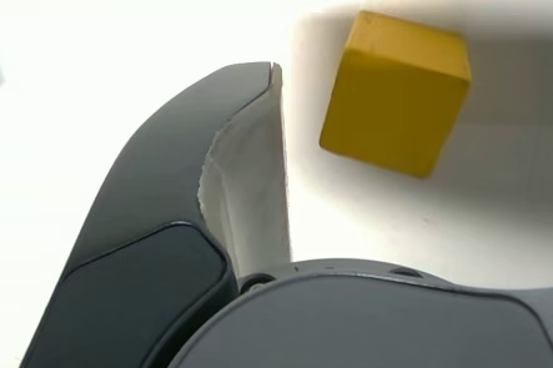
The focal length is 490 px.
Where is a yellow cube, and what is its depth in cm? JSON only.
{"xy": [395, 91], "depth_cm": 15.6}
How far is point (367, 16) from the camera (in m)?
0.18
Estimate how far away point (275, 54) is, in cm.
20.4
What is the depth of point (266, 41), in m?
0.20
